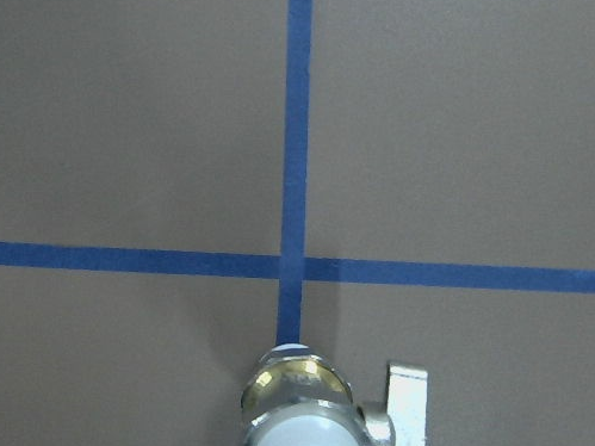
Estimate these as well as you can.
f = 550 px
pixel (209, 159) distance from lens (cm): 23.4
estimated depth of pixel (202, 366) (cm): 24.0
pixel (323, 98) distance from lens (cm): 23.6
